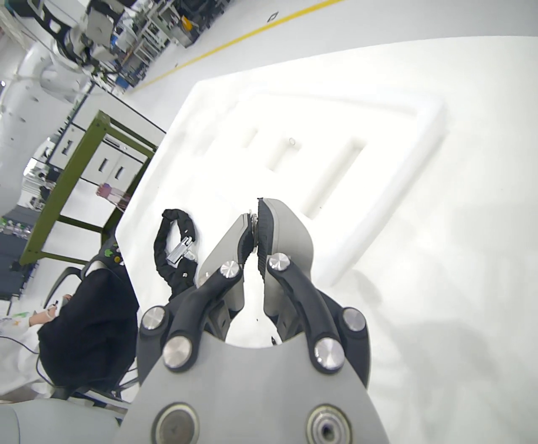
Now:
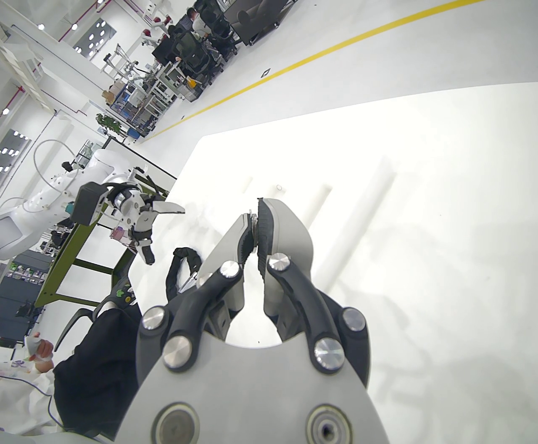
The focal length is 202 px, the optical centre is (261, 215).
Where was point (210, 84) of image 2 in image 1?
[208, 28]
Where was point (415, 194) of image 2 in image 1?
[472, 160]
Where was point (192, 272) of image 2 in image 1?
[183, 237]
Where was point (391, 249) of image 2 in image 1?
[434, 228]
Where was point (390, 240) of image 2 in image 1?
[433, 216]
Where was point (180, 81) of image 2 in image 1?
[174, 23]
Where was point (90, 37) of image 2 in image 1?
out of view
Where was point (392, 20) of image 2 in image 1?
out of view
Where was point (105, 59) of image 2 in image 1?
out of view
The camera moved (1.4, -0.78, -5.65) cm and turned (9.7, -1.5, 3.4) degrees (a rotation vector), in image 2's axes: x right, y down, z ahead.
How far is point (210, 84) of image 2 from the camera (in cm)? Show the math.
Same point in image 1: (208, 28)
Lens distortion: too large to triangulate
Depth ~ 374.7 cm
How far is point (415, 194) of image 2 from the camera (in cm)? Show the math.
Same point in image 1: (472, 160)
Lens distortion: too large to triangulate
Depth ~ 22.2 cm
